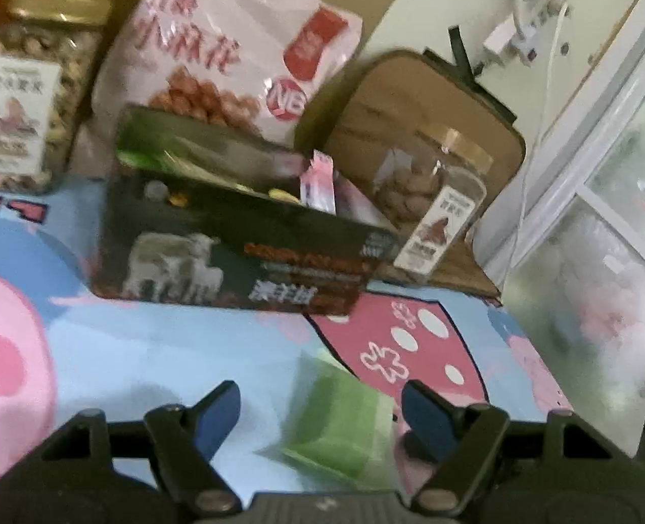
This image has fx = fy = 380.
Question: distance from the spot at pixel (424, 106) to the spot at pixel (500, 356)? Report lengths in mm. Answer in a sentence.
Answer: The distance from the spot at pixel (424, 106) to the spot at pixel (500, 356) is 320 mm.

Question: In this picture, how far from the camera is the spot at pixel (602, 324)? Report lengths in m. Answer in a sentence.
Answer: The spot at pixel (602, 324) is at a depth of 0.478 m.

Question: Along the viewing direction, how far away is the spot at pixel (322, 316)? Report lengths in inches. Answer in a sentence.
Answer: From the lens, the spot at pixel (322, 316) is about 11.2 in away.

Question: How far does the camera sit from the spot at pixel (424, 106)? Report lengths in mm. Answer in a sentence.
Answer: From the lens, the spot at pixel (424, 106) is about 438 mm away.

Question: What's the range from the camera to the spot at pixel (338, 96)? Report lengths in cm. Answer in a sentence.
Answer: Seen from the camera, the spot at pixel (338, 96) lies at a depth of 41.0 cm.

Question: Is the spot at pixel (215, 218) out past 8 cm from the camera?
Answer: yes

